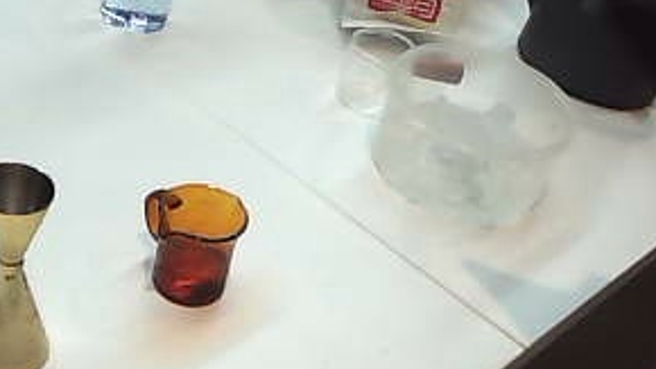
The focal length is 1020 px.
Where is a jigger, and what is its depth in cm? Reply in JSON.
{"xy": [5, 340], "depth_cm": 58.8}
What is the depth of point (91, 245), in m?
0.700
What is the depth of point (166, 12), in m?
0.926
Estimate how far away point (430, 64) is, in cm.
90.0
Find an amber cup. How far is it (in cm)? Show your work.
Position in the image: (195, 225)
Endpoints: (196, 184), (196, 304)
Size in pixels = 304 − 184 = 120 px
True size ≈ 7.9 cm
Distance from the camera = focal length × true size / size in pixels = 1020 × 7.9 / 120 = 67.2 cm
